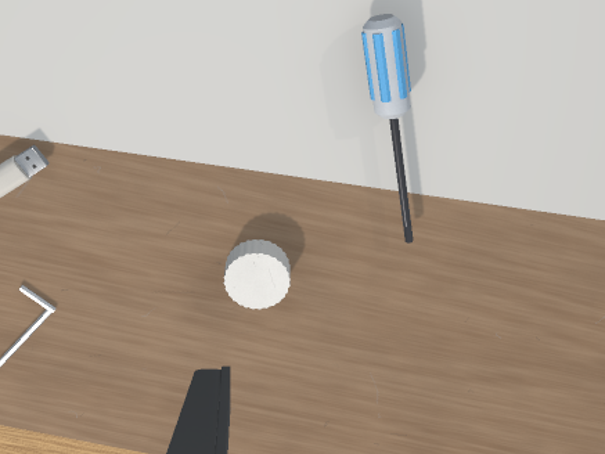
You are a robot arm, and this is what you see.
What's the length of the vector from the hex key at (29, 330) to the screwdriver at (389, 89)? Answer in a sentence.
distance from the hex key at (29, 330) to the screwdriver at (389, 89) is roughly 9.6 inches
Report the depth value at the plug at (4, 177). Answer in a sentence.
The distance from the camera to the plug at (4, 177) comes out to 14.3 inches.
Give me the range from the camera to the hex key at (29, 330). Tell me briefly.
The hex key at (29, 330) sits 16.4 inches from the camera.
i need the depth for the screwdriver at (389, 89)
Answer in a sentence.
Measured from the camera, the screwdriver at (389, 89) is 13.4 inches away.
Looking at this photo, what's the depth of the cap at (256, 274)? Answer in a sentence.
From where the picture was taken, the cap at (256, 274) is about 15.3 inches away.
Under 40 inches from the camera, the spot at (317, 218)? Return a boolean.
true
